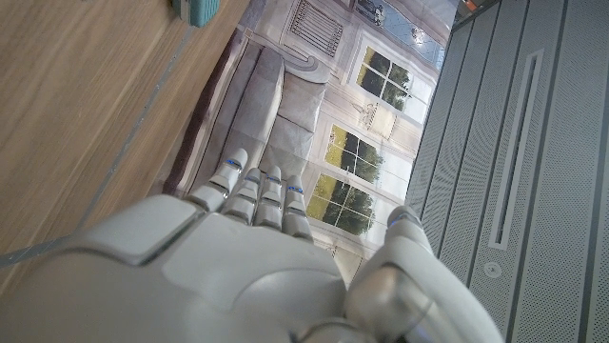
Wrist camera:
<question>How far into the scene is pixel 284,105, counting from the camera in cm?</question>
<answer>~74.3cm</answer>
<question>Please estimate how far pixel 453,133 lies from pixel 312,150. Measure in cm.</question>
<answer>~151.8cm</answer>
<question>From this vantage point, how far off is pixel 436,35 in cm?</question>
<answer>~102.4cm</answer>
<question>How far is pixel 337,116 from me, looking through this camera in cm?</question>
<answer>~82.7cm</answer>
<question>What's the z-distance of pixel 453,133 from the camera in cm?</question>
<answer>~170.3cm</answer>
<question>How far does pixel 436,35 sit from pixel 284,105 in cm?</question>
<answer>~86.0cm</answer>
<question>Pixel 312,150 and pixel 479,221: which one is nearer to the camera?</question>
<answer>pixel 312,150</answer>
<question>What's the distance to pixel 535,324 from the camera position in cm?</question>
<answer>~91.9cm</answer>
